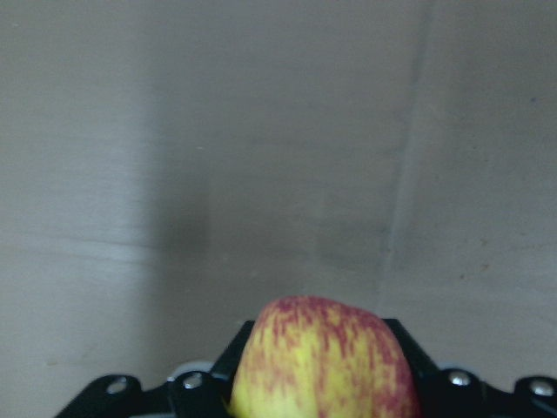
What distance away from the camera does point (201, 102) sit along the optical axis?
0.19 meters

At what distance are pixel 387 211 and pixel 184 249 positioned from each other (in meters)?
0.10

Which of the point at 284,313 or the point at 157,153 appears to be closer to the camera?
the point at 284,313

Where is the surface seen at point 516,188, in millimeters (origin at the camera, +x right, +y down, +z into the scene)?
(112, -9, 193)

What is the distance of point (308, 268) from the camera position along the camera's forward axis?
0.20 m

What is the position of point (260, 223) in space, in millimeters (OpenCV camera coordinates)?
(-10, 7, 194)

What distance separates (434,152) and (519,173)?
0.139ft

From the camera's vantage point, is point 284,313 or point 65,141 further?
point 65,141

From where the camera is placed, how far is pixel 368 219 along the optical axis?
19.4 centimetres

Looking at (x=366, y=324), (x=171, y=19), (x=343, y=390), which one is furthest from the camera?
(x=171, y=19)

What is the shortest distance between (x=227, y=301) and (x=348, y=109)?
110mm

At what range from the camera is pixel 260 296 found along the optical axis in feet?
0.65

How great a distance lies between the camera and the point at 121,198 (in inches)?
7.57

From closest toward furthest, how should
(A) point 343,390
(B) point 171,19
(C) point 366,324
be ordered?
1. (A) point 343,390
2. (C) point 366,324
3. (B) point 171,19

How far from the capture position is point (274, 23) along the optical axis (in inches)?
7.14

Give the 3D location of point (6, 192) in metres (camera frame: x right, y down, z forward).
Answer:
(-0.132, -0.008, 0.192)

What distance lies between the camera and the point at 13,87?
18.5cm

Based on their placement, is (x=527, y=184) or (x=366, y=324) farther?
(x=527, y=184)

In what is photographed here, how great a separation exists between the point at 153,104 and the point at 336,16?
9.2 centimetres

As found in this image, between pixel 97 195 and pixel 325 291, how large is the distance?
119mm

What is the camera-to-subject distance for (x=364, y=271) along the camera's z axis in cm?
19.8

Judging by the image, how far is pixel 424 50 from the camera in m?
0.18

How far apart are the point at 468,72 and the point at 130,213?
0.562 feet
